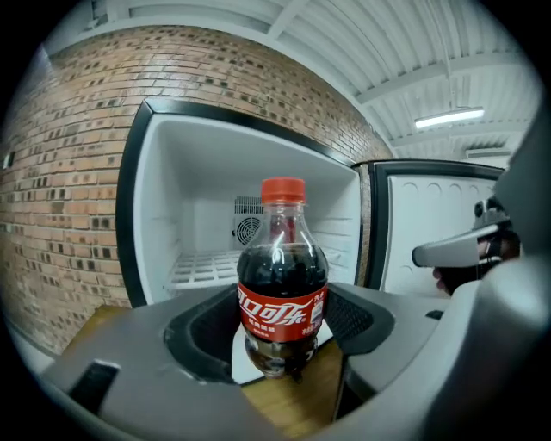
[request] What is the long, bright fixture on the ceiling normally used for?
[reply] It is used to light up the room.
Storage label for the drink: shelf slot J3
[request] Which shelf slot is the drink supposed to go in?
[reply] The drink should go in shelf slot J3.
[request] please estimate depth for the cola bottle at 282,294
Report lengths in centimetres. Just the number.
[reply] 5.4
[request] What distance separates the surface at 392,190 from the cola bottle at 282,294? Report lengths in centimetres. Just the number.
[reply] 29.4
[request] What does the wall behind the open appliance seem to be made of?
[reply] Bricks
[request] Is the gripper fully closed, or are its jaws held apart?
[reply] Its jaws are held apart, with an object between them.
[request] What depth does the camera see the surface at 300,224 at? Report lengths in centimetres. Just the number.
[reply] 7.2
